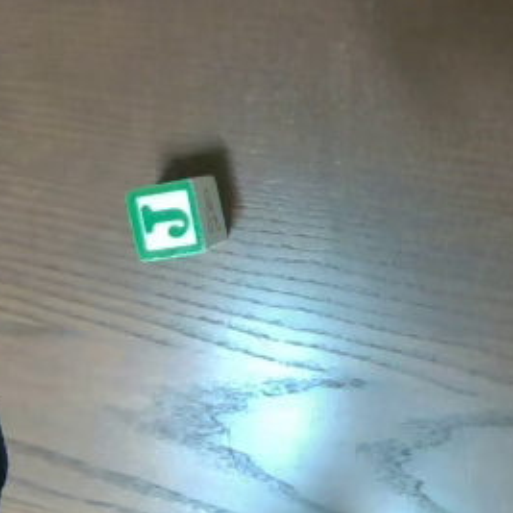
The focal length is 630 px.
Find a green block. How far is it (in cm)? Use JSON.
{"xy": [177, 223], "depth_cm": 24.7}
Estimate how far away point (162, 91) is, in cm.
27.7
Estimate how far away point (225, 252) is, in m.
0.279
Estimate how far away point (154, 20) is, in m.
0.274
